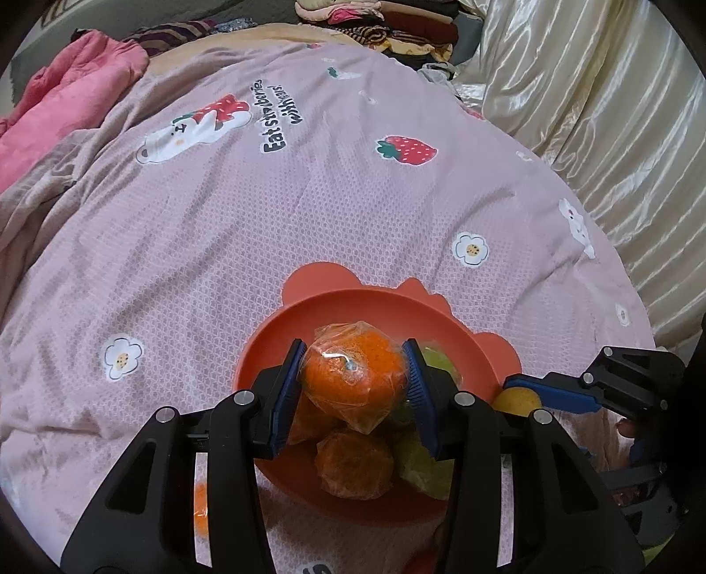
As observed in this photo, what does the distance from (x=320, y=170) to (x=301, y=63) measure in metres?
0.42

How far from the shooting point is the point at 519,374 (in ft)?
0.38

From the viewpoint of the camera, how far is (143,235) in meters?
0.16

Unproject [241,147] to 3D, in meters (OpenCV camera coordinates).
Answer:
(-0.115, -0.140, 0.240)

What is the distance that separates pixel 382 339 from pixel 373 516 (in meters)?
0.10

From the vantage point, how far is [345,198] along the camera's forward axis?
21.8 centimetres

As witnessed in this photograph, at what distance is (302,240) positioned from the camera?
191 millimetres

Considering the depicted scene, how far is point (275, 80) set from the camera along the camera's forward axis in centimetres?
36.5

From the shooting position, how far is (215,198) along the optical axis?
0.20 m

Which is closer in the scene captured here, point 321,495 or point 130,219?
point 321,495

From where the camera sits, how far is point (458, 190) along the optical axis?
24.2cm

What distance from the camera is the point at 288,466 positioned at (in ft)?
0.38

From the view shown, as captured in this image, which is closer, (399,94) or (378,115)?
(378,115)

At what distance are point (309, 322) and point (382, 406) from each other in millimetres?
75

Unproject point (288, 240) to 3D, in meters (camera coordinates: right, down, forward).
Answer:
(-0.046, -0.030, 0.189)

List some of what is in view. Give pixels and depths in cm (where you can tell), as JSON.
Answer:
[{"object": "pink bedspread", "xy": [265, 230], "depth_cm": 19.0}, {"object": "orange bowl", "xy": [463, 329], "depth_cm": 15.4}, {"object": "wrapped orange", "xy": [353, 375], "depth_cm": 9.3}, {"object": "cream satin curtain", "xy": [596, 111]}]

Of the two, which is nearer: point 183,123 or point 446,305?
point 446,305

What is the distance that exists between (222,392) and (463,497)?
5.38 inches
